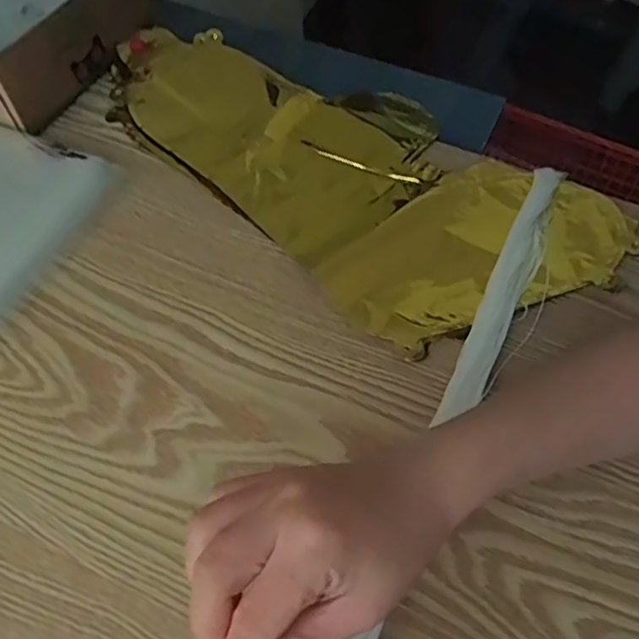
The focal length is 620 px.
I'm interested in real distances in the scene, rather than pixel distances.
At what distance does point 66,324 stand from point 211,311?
97 mm

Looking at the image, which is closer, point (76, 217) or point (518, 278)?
point (518, 278)

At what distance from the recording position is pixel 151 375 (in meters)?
0.405

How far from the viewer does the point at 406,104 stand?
1.868 feet

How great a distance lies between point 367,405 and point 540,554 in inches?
5.17

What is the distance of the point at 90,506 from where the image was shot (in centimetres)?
35.9

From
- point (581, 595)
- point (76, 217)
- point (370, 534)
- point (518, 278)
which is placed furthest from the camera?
point (76, 217)

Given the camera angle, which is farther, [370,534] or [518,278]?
[518,278]

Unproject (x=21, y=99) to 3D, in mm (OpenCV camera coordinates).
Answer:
(-232, -171, 506)

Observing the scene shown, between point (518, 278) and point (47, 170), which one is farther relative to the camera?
point (47, 170)

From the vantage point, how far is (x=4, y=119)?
0.515 m

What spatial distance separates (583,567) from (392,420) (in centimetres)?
13.5

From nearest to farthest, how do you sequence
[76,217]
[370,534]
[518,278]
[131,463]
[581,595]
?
[370,534] → [581,595] → [131,463] → [518,278] → [76,217]

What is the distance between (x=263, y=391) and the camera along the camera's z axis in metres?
0.396

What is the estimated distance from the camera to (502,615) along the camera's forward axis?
0.319 m

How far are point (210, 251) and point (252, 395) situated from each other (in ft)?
0.405

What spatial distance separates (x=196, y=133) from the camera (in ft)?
1.741

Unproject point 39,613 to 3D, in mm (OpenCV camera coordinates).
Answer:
(-145, 153, 327)

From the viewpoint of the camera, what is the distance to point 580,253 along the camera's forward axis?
0.447m

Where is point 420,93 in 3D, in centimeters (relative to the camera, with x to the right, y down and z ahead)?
(9.9, -21.8, 60.5)

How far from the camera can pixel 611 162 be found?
3.083ft

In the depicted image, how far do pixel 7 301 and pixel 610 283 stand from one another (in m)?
0.423

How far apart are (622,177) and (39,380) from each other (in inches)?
35.20
